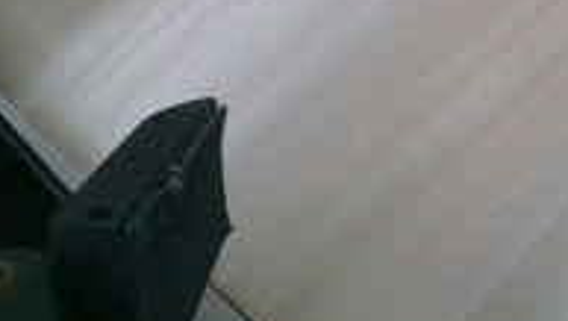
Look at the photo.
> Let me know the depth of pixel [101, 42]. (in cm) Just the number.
17.5
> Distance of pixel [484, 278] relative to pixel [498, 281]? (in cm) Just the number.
0.4
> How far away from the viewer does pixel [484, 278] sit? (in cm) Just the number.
16.9
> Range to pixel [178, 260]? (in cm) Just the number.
8.3
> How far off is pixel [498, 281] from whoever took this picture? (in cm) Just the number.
16.9
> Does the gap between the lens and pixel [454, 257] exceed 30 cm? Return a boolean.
false
